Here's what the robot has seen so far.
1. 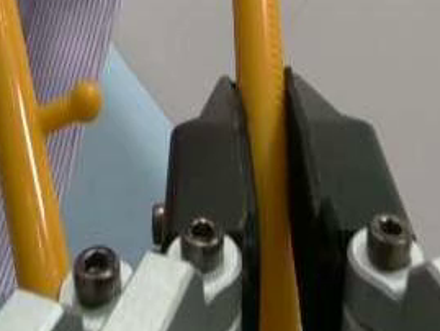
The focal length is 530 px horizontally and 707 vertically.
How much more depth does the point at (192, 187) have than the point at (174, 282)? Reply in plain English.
by 2.4 cm
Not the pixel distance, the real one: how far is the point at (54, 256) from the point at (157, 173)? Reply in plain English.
About 55.1 cm apart.
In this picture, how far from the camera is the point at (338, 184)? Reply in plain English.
It's 10.0 cm away.
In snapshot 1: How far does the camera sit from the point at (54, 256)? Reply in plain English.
About 11.8 cm.
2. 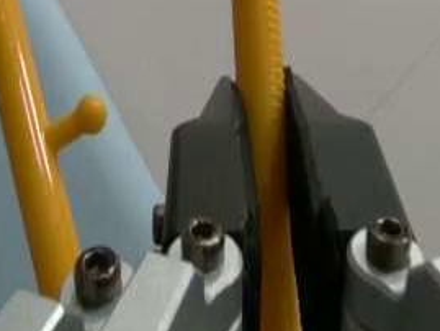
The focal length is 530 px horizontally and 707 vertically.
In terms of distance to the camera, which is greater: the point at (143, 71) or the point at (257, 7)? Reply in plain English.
the point at (143, 71)
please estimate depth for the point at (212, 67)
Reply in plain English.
It's roughly 68.9 cm from the lens.
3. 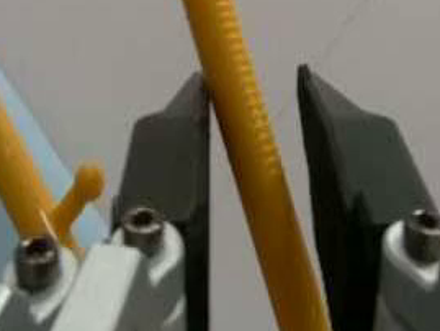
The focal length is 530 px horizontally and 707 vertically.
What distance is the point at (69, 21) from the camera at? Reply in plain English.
It's 70.2 cm away.
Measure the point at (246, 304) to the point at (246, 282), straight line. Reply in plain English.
Close to 1.8 cm.
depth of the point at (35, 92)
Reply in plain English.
The depth is 68.6 cm.
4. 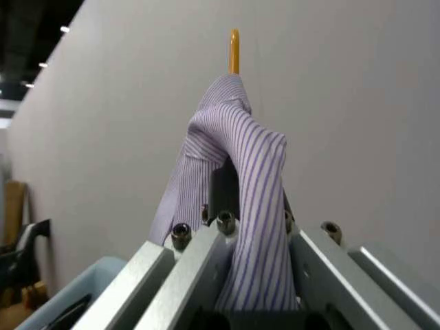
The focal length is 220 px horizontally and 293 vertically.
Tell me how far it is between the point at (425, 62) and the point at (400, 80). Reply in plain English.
About 5.1 cm apart.
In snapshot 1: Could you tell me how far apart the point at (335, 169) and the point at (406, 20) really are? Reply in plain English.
Somewhere around 61.6 cm.
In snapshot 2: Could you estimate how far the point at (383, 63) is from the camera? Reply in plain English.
Around 65.5 cm.
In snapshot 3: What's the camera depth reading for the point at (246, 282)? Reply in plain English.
Depth: 62.0 cm.
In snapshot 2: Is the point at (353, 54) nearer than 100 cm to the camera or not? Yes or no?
Yes.
